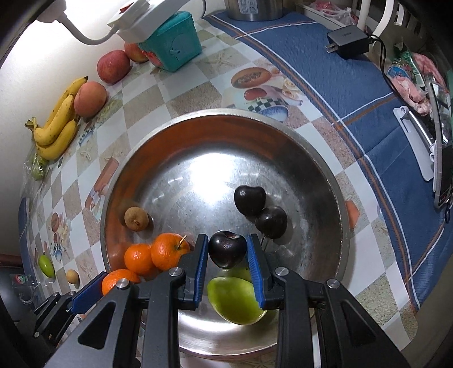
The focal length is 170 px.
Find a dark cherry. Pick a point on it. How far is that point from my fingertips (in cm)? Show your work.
Where the fingertips would meet: pixel (227, 242), depth ≈ 12.9 cm
Dark cherry: pixel (227, 249), depth ≈ 11.4 cm
Ahead = object depth - fingertip depth = 11.4 - 12.9 = -1.5 cm
Right of the fingertips ≈ 0.0 cm
Down from the fingertips ≈ 0.1 cm
Distance = sqrt(ahead^2 + right^2 + down^2) = sqrt((-1.5)^2 + 0.0^2 + 0.1^2) = 1.5 cm
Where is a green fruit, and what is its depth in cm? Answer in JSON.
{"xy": [236, 300], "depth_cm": 11.3}
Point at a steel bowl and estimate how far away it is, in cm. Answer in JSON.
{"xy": [326, 175], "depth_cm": 11.5}
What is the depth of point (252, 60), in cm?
18.5
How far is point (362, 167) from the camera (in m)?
0.136
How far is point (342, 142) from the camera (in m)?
0.144
